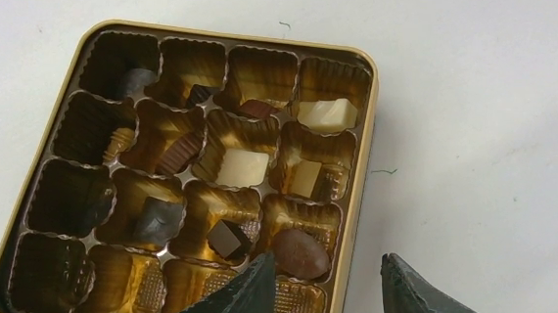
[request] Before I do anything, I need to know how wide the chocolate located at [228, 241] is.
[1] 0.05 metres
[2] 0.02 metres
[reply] 2
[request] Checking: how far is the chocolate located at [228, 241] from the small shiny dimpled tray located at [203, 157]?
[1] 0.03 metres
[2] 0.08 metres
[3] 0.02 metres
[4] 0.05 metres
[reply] 4
